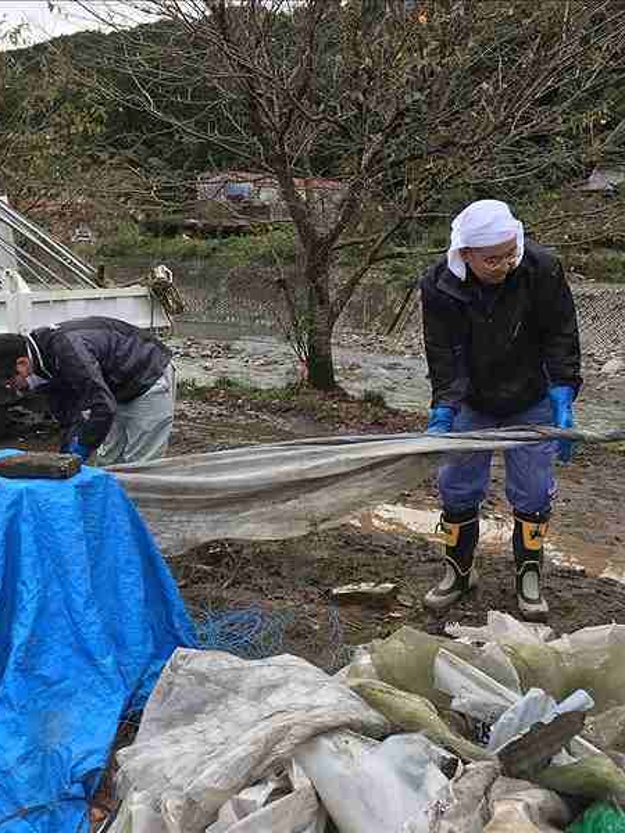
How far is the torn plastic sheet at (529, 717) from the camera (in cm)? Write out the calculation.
Endpoints: (487, 747), (592, 697)
Physical size ≈ 27.2 cm
Size in the image = √((592 − 487)² + (747 − 697)²) = 116 px
Focal length ≈ 870 px
Distance = focal length × physical size / size in the image = 870 × 27.2 / 116 = 204.0 cm
